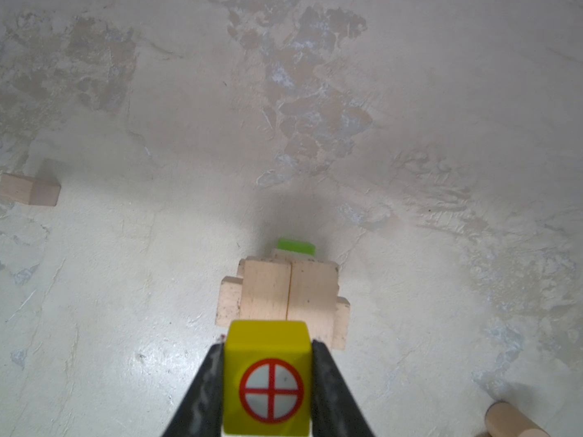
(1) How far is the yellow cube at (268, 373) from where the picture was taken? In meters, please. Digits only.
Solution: 0.085
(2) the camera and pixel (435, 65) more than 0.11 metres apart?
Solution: yes
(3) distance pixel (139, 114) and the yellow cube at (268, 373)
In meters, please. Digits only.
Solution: 0.250
